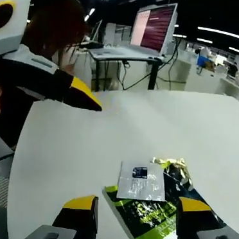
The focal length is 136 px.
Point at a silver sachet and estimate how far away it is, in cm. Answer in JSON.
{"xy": [141, 181], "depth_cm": 18.5}
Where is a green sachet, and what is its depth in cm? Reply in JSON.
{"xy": [146, 220], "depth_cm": 14.3}
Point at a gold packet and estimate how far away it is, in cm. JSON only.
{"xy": [172, 164], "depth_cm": 22.2}
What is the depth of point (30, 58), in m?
0.094
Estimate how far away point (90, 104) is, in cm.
14.3
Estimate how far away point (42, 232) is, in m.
0.047
